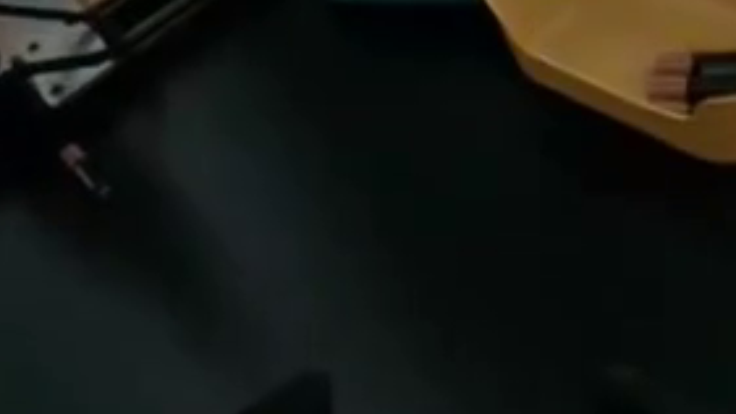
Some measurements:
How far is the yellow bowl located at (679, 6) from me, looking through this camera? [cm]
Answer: roughly 43.6 centimetres
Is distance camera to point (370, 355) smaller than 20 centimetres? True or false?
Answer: false
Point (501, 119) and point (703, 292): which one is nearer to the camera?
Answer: point (703, 292)
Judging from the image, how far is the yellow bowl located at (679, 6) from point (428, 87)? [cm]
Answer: roughly 13.5 centimetres
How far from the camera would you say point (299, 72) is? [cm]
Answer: roughly 50.8 centimetres
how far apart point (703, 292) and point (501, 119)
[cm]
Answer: roughly 13.9 centimetres
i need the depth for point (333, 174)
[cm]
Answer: roughly 45.4 centimetres
